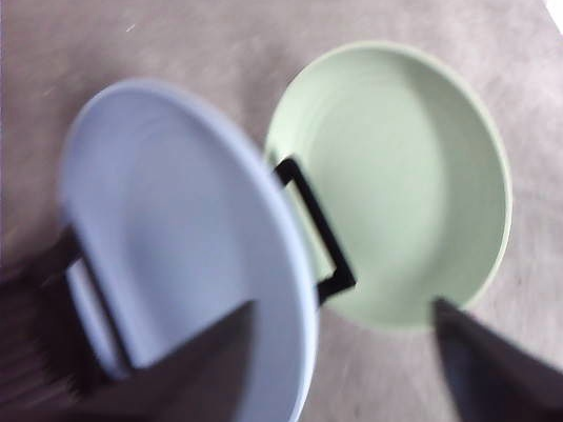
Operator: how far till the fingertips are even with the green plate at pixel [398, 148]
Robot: ~22.6 cm
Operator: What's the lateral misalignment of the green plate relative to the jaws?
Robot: right by 3.7 cm
